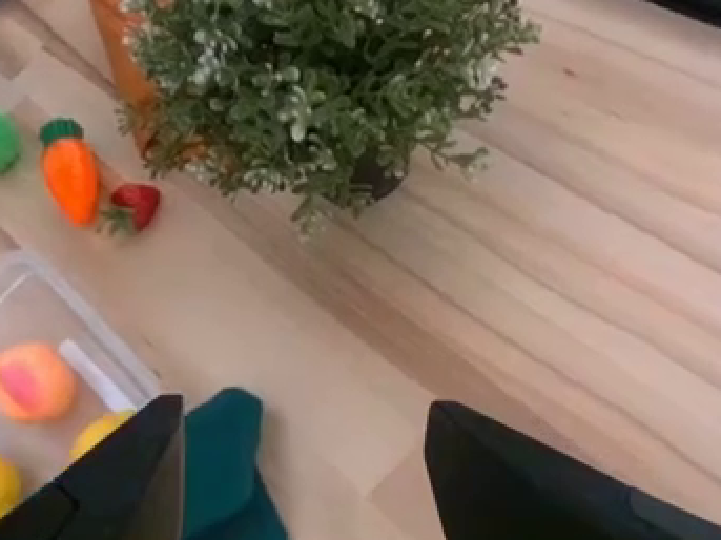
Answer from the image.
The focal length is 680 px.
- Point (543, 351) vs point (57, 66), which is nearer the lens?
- Point (543, 351), it seems.
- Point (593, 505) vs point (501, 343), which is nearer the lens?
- Point (593, 505), it seems.
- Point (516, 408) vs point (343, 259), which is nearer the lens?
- Point (516, 408), it seems.
